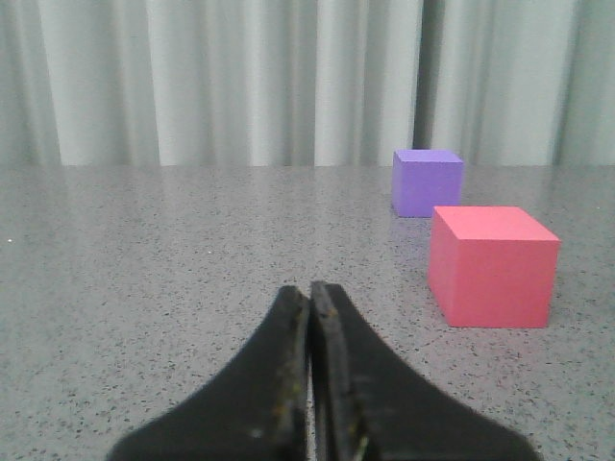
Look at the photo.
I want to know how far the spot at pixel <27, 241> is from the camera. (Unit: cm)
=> 43.0 cm.
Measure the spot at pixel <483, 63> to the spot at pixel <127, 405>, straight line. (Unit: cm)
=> 66.0 cm.
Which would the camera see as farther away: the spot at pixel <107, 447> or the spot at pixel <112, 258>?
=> The spot at pixel <112, 258>.
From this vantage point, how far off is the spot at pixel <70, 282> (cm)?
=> 35.4 cm.
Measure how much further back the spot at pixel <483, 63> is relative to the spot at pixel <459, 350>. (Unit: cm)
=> 42.4 cm.
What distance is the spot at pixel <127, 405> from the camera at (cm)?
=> 23.3 cm.
